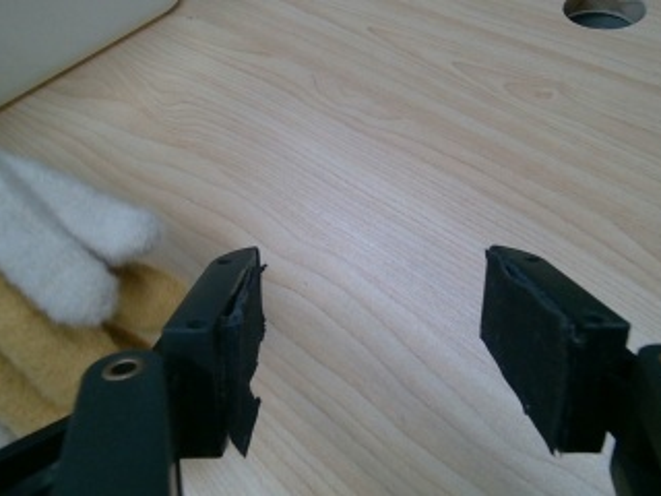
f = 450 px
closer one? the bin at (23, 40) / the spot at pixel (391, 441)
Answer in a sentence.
Between the bin at (23, 40) and the spot at pixel (391, 441), the one closer to the camera is the spot at pixel (391, 441).
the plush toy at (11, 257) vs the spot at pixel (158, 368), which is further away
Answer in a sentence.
Comparing the spot at pixel (158, 368) and the plush toy at (11, 257), the more distant object is the plush toy at (11, 257).
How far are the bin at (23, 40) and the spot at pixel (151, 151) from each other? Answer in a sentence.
The distance of the bin at (23, 40) from the spot at pixel (151, 151) is about 0.146 metres.
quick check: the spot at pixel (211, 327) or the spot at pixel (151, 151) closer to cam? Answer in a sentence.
Comparing how far the spot at pixel (211, 327) and the spot at pixel (151, 151) are from the camera, the nearer is the spot at pixel (211, 327).
